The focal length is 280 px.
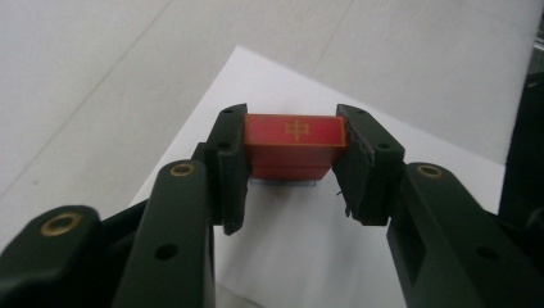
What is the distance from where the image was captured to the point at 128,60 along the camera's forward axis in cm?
14.5

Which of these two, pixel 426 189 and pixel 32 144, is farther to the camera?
pixel 32 144

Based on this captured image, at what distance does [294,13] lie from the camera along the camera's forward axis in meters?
0.161

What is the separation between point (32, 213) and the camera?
0.119 metres

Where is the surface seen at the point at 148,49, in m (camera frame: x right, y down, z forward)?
(-0.066, -0.056, 0.148)

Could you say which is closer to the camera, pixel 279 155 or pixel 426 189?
pixel 426 189

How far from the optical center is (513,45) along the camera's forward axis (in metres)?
0.165

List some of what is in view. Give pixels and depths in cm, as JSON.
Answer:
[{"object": "white sheet", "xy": [302, 256], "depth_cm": 11.9}, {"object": "red block", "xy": [293, 145], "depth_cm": 8.2}]

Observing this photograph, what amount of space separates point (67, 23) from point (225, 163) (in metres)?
0.144

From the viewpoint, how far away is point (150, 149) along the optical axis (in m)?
0.131

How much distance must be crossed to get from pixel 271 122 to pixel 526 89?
0.162m

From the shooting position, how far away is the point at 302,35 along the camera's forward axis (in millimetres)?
157

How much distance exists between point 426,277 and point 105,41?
0.175 meters

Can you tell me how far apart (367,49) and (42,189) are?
17.6 centimetres

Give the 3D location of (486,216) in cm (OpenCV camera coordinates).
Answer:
(4.7, 1.3, 6.0)

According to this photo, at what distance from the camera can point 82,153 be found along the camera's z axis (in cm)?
12.8

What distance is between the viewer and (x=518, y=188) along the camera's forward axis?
0.443ft
